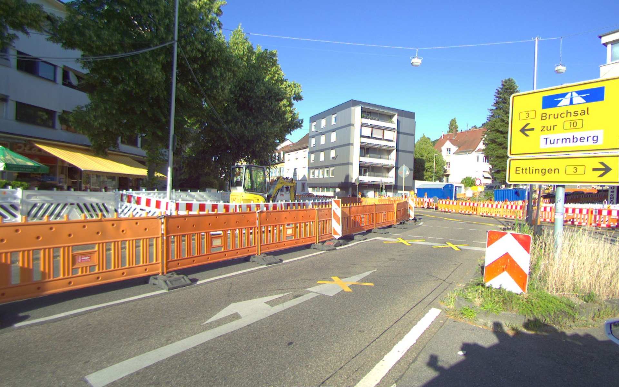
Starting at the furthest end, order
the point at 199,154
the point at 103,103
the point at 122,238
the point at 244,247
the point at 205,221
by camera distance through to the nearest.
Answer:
the point at 199,154 → the point at 103,103 → the point at 244,247 → the point at 205,221 → the point at 122,238

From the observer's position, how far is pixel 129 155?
25.1 m

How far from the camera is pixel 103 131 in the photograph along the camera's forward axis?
37.7 ft

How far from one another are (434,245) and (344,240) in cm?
251

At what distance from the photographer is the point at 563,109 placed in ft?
18.9

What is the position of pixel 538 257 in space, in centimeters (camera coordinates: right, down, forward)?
(289, 75, 405)

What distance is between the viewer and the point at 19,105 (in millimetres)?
17561

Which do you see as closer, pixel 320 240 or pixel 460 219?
pixel 320 240

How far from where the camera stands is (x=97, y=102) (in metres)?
11.1

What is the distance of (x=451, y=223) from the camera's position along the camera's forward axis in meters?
14.8

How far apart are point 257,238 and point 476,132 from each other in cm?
7283

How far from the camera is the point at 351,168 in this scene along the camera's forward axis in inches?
1851

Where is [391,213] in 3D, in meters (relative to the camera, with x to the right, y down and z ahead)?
(3.57, 0.77, 14.19)

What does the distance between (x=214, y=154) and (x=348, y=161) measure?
30.6 m

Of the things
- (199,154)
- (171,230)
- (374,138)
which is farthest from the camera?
(374,138)

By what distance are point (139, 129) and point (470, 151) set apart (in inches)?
2619

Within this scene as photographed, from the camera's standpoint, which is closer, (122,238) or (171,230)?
(122,238)

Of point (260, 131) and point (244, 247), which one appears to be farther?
point (260, 131)

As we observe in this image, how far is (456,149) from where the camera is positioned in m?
67.5

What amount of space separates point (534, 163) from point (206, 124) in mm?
14709

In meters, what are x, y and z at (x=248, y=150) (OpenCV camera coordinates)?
(-3.55, -2.46, 17.79)

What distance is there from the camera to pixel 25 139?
16.9 meters

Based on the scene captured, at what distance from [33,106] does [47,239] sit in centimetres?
1966
